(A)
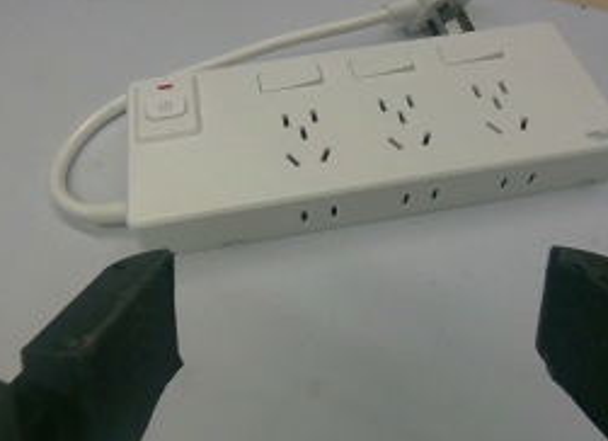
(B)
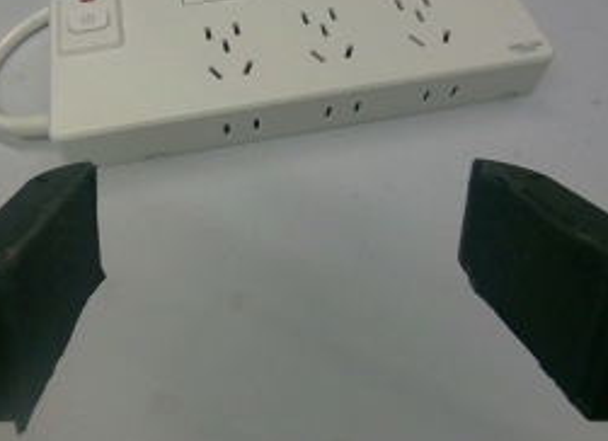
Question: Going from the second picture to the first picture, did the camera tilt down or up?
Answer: Up.

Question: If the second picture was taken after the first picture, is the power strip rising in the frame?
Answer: Yes.

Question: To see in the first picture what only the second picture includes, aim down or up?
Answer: Down.

